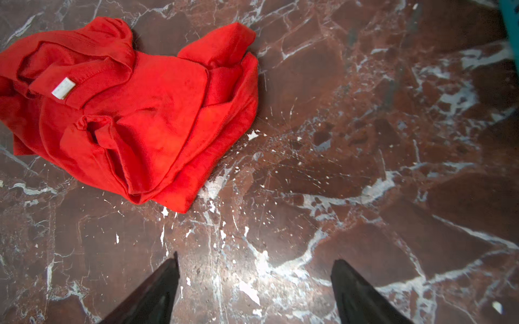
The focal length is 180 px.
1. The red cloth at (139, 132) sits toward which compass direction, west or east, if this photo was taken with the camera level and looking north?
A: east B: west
B
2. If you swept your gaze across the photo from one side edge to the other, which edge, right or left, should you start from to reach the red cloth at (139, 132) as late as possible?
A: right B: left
A
